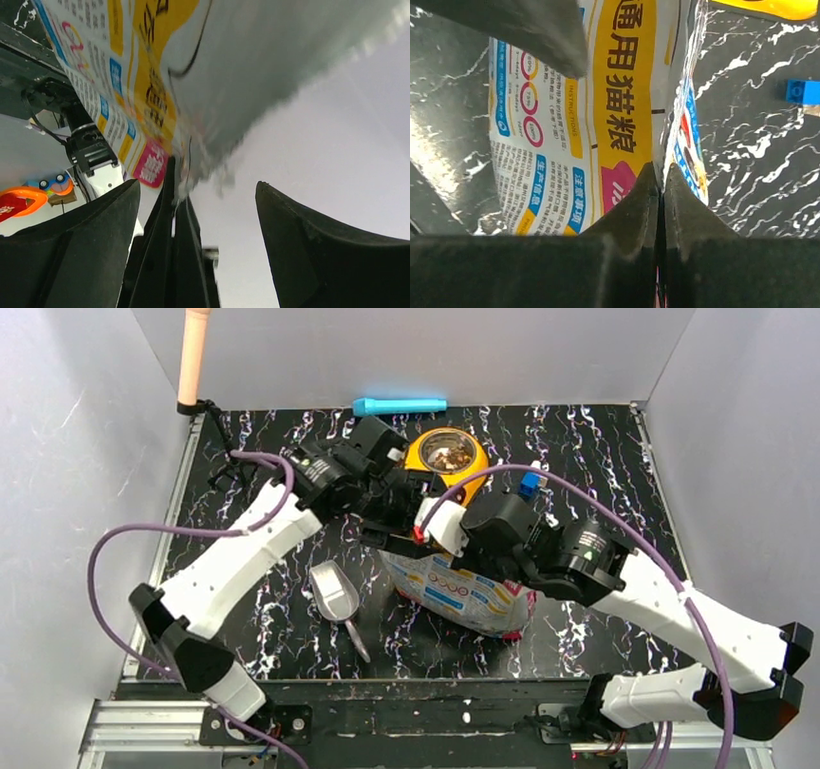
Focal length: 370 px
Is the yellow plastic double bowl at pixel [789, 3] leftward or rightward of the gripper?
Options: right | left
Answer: right
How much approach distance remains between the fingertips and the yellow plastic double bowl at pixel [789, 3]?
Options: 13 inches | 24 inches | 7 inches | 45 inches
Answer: 13 inches
